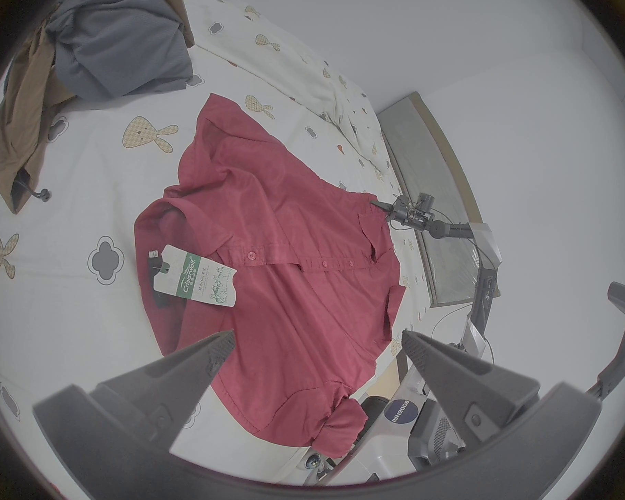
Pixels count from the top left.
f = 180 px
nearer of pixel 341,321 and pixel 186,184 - Pixel 186,184.
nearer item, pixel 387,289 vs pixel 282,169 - Pixel 282,169.
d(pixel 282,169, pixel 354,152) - 0.490 m.
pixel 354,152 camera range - 0.641 m.
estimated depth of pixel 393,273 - 0.548 m.
